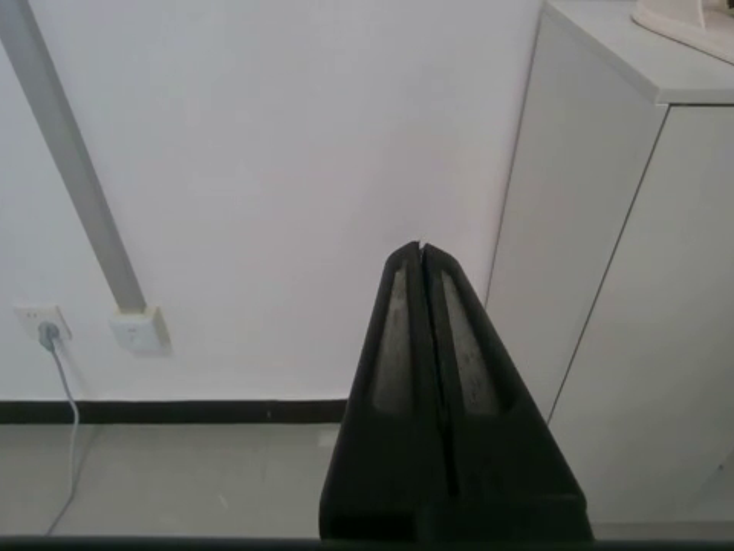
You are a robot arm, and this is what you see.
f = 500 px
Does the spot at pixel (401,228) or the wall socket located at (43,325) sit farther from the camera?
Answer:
The wall socket located at (43,325).
